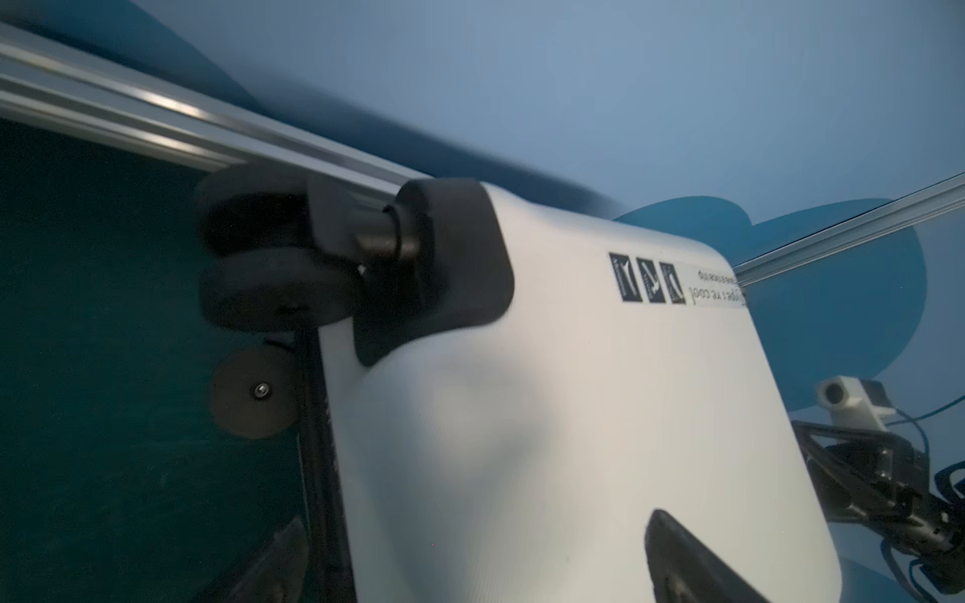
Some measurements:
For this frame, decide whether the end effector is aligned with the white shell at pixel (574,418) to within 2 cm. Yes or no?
no
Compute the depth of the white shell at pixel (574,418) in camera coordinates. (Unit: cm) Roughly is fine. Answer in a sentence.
Relative to the camera, the white shell at pixel (574,418) sits at a depth of 14 cm.
